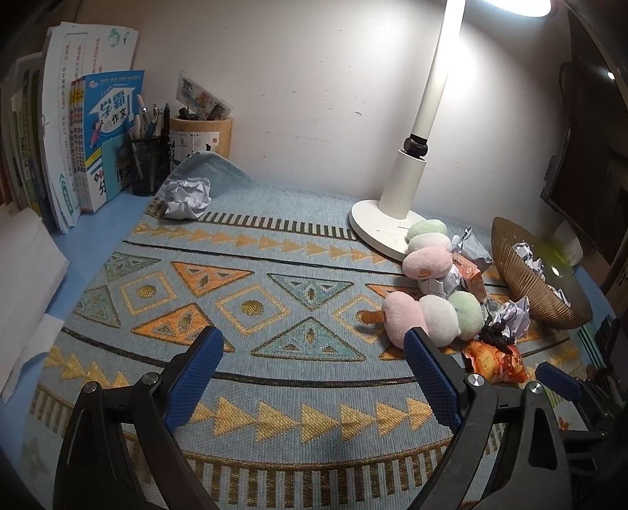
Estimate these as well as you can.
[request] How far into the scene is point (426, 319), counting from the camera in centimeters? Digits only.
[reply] 18.9
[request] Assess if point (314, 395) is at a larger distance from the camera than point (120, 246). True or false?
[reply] false
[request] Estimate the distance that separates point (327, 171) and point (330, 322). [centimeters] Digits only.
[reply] 27.2
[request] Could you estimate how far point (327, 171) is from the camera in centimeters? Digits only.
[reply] 38.0
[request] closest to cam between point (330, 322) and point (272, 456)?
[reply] point (272, 456)
